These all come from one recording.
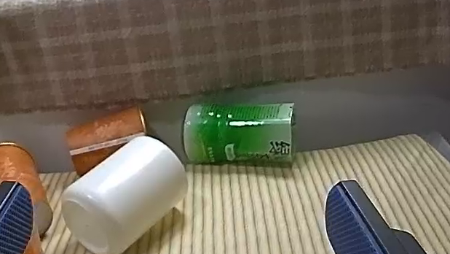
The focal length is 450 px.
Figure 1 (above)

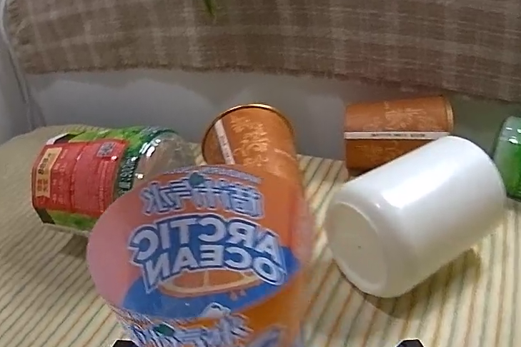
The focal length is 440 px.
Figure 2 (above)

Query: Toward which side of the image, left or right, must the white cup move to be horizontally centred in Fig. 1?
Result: right
